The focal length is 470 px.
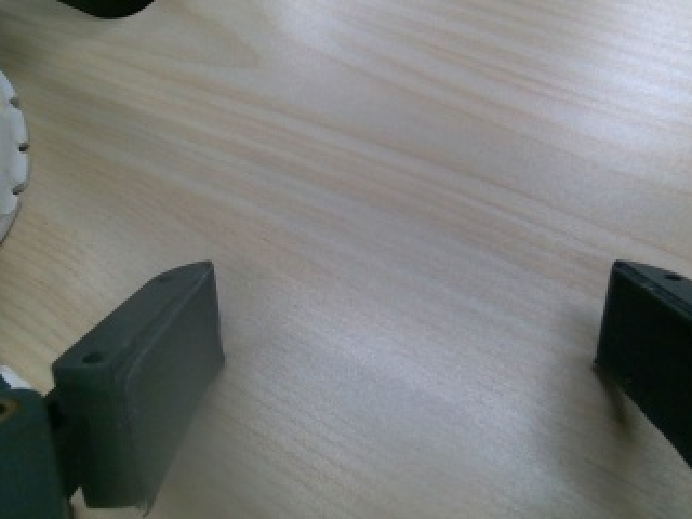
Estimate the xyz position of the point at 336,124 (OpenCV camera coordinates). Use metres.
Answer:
(-0.003, -0.039, 0.134)

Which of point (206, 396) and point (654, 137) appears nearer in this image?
point (206, 396)

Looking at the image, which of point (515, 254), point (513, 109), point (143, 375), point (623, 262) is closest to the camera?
point (143, 375)

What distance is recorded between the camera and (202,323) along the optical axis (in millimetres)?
83

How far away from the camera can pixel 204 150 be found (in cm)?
13.2

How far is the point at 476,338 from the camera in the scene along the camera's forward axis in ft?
0.337

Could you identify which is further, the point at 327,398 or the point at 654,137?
the point at 654,137

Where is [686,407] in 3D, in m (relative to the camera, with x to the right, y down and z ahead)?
(0.050, 0.022, 0.067)

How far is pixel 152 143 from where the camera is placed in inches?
5.28

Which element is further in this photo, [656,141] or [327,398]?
[656,141]

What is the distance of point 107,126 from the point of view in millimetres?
138

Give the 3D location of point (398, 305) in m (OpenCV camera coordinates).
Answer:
(0.012, 0.011, 0.107)

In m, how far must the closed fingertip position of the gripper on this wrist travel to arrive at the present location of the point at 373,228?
0.017

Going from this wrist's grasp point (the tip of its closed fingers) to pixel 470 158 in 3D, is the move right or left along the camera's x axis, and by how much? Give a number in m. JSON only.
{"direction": "right", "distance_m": 0.020}

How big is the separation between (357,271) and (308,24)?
0.093 meters

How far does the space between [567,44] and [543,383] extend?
0.362ft

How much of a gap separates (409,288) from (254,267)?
0.123ft

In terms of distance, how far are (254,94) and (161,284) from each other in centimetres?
8.0

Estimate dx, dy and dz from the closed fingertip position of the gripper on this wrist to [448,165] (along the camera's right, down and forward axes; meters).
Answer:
(0.014, -0.032, 0.013)

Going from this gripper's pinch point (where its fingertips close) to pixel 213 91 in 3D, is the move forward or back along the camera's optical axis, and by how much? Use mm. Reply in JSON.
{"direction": "forward", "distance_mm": 31}

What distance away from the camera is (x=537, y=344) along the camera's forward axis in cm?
10.1

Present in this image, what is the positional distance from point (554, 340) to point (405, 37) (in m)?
0.105

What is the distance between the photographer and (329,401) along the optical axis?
9.8cm

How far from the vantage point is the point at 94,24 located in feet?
0.526

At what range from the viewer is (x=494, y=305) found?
106mm

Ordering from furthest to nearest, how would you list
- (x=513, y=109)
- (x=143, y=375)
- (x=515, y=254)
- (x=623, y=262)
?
(x=513, y=109), (x=515, y=254), (x=623, y=262), (x=143, y=375)

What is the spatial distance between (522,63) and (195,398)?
13.2 cm
